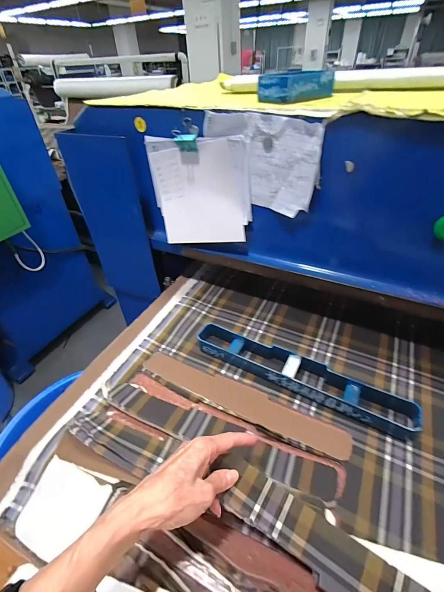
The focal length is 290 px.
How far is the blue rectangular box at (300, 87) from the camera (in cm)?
46.3
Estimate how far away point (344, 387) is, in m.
0.47
